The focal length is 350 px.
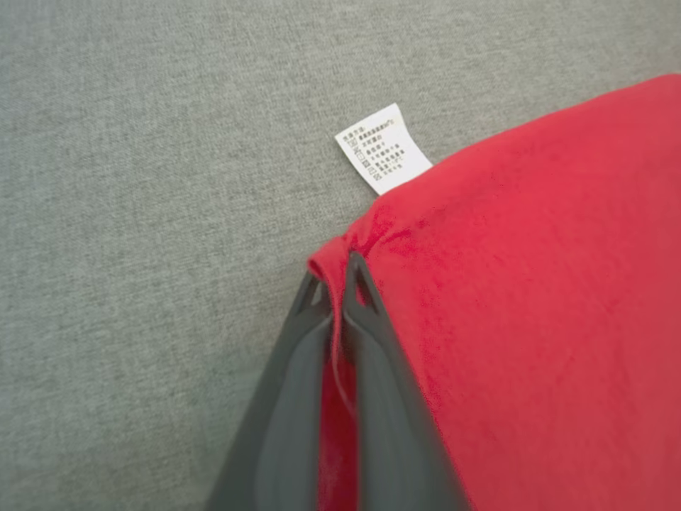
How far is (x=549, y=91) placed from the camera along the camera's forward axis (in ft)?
0.474

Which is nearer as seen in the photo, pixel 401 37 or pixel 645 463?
pixel 645 463

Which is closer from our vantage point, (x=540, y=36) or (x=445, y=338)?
(x=445, y=338)

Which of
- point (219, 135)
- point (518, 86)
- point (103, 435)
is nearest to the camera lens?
point (103, 435)

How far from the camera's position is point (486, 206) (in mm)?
130

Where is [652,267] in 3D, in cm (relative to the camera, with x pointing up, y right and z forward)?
(-0.4, 11.9, 13.2)

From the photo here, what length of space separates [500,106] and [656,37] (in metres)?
0.108

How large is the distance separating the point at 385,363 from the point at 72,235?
0.107m

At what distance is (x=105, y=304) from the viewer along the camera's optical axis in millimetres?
104

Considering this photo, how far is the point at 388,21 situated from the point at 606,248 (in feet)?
0.419

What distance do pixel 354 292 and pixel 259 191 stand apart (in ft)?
0.174

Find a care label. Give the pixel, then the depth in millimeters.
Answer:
[382, 147], 127 millimeters

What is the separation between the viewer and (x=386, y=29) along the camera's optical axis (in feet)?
0.472

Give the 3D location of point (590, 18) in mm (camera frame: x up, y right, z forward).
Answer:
(116, 122, 162)

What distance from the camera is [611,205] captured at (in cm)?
13.6

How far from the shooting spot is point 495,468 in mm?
109

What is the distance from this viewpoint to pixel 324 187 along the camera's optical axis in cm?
12.1

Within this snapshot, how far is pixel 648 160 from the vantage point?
0.143 metres
